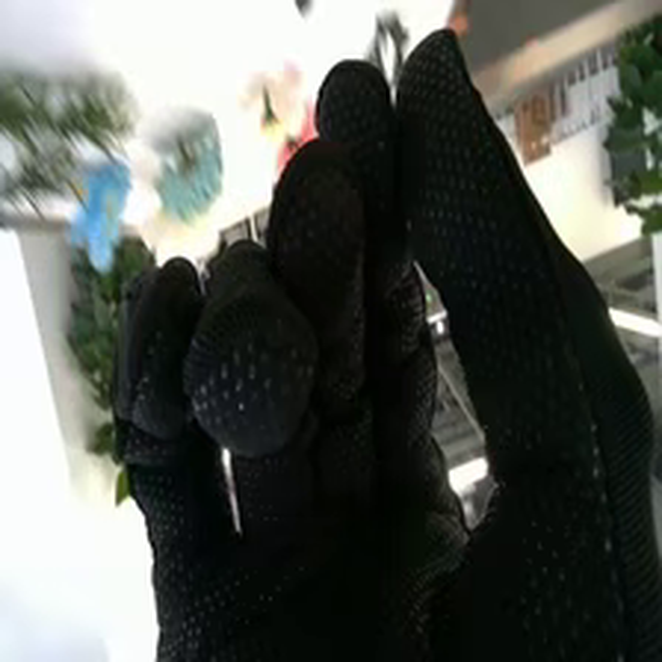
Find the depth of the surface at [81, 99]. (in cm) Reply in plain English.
The distance from the camera to the surface at [81, 99] is 14.7 centimetres.
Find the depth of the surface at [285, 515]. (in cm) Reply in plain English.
The distance from the camera to the surface at [285, 515] is 8.2 centimetres.
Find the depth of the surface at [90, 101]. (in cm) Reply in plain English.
The distance from the camera to the surface at [90, 101] is 15.1 centimetres.
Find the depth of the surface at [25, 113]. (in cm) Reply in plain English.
The distance from the camera to the surface at [25, 113] is 13.3 centimetres.
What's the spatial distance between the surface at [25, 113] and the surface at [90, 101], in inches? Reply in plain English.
Going straight from the surface at [25, 113] to the surface at [90, 101] covers 0.9 inches.
